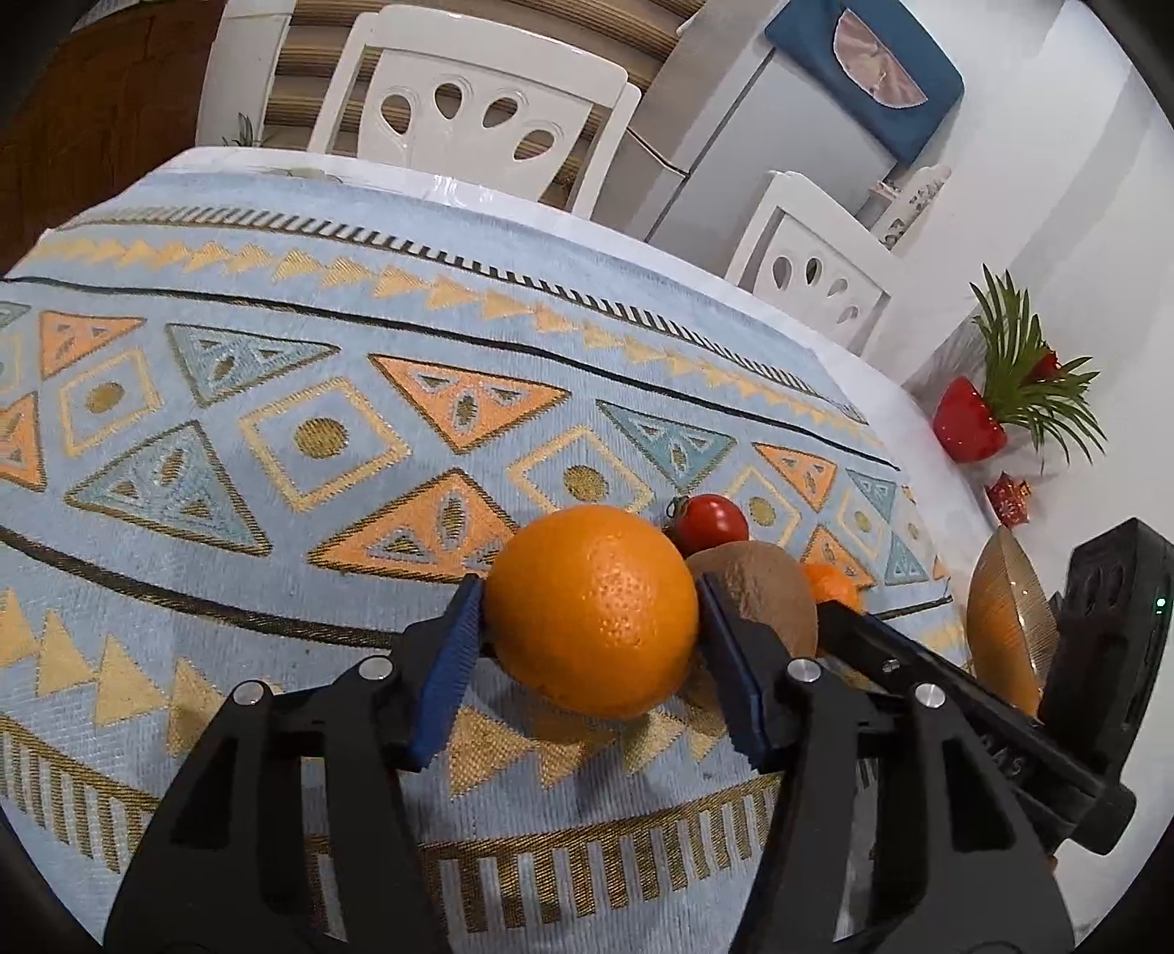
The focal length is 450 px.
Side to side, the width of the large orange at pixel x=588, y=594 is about 5.2cm.
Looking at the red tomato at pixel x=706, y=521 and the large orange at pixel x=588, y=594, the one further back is the red tomato.
